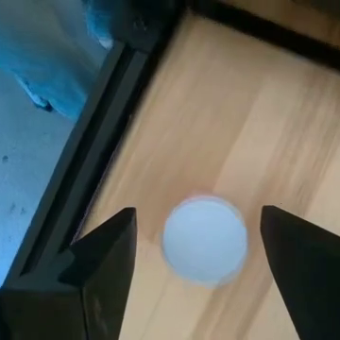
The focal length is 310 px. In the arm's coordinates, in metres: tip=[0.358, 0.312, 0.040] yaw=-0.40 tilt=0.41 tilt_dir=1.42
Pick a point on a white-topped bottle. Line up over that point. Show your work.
White-topped bottle: pixel (204, 239)
Spot straight below the gripper: (205, 220)
Error right in the picture ≈ 0.000 m
Error up in the picture ≈ -0.003 m
Picture right, in the arm's axes = (cos(yaw), sin(yaw)) = (cos(-0.40), sin(-0.40)) = (0.921, -0.389)
Picture up, in the arm's axes = (-sin(yaw), cos(yaw)) = (0.389, 0.921)
Move = error right · picture right + error up · picture up = 0.000 · (0.921, -0.389) + (-0.003) · (0.389, 0.921) = (-0.001, -0.003) m
New position = tip + move = (0.358, 0.312) + (-0.001, -0.003) = (0.357, 0.309) m
Length of the move = √((-0.001)² + (-0.003)²) = 0.003 m
Lined up to begin with (within 0.02 m)? 0.003 < 0.02, so yes
